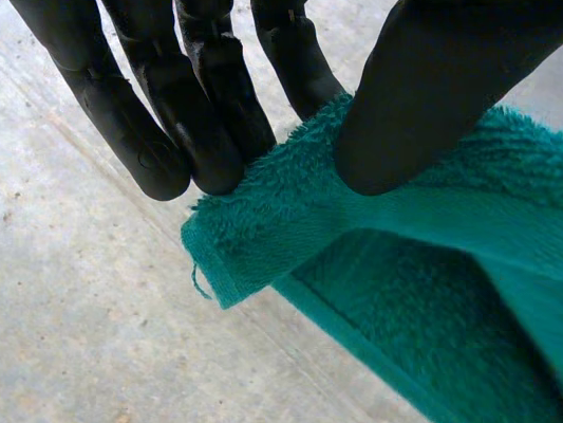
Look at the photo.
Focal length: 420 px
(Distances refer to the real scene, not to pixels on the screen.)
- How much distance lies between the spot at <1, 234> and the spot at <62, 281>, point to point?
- 12.9 centimetres
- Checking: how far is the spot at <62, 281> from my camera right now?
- 64.9 centimetres
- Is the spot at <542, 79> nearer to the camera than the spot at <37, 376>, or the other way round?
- The spot at <37, 376>
